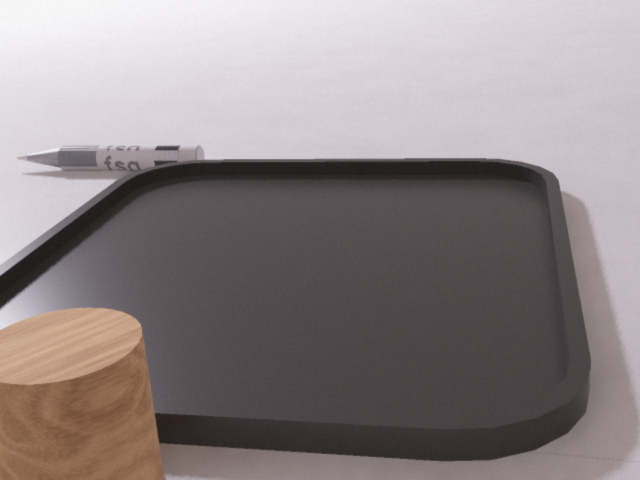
Estimate, in the real 3D scene, the distance from the tray at (x=333, y=302) to the spot at pixel (x=36, y=227). No need to be exact.

It's about 22 centimeters.

How far is the marker at (x=115, y=156) from me, looking through this camera? No need to be exact.

63 centimeters or so.

Checking: how far is the marker at (x=115, y=156) from the spot at pixel (x=490, y=457)? No need to be exact.

The distance is about 42 centimeters.

Which of these two is further from the camera: the spot at pixel (x=261, y=302), the spot at pixel (x=519, y=119)?

The spot at pixel (x=519, y=119), I'd say.

Kindly provide the distance between the spot at pixel (x=530, y=11) and the spot at pixel (x=108, y=9). No need to be exact.

Straight line: 89 centimeters.

closest to cam between the tray at (x=333, y=302) and the spot at pixel (x=36, y=227)?

Should be the tray at (x=333, y=302).

